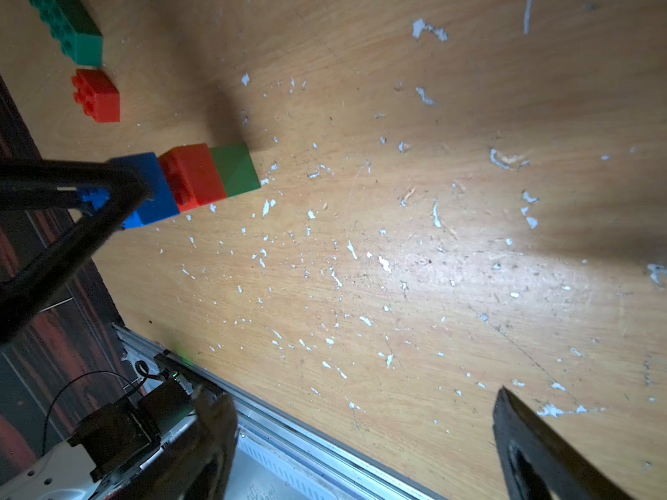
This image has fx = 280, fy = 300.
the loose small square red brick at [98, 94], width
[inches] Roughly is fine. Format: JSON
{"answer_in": 2}
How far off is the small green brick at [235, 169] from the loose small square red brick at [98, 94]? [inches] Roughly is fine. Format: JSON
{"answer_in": 7}
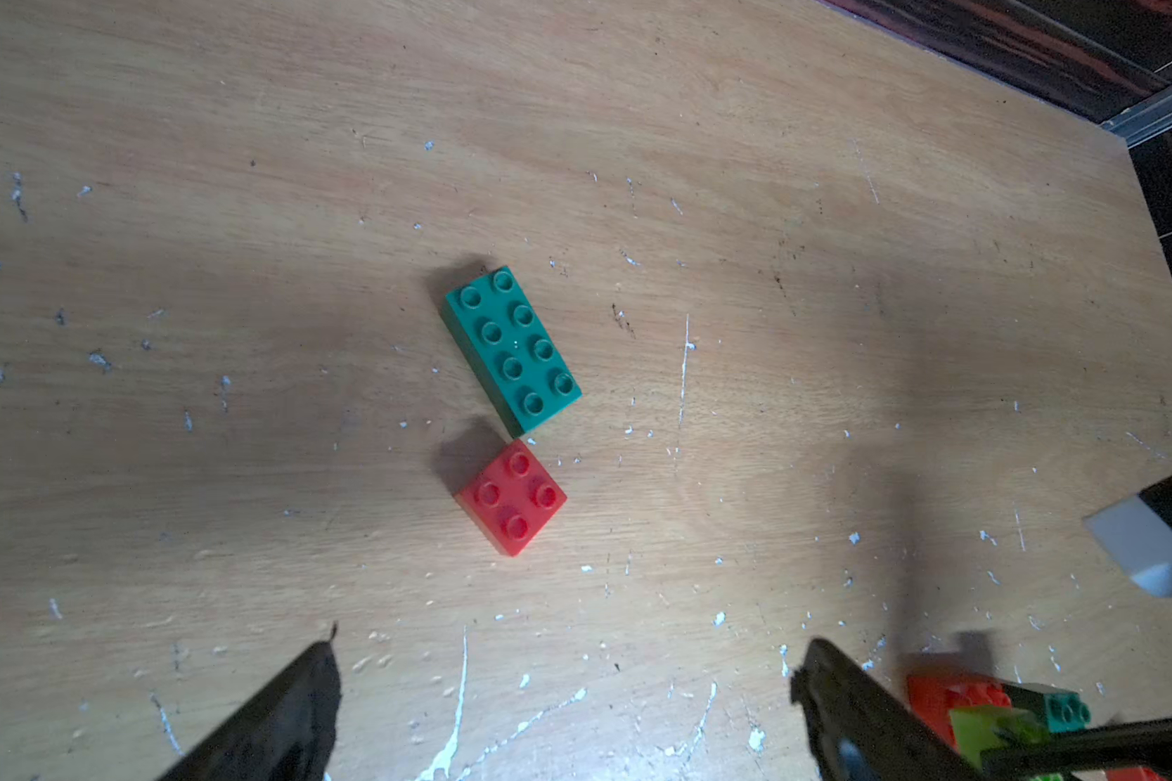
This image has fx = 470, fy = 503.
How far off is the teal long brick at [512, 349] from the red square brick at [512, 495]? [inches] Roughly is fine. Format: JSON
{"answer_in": 2}
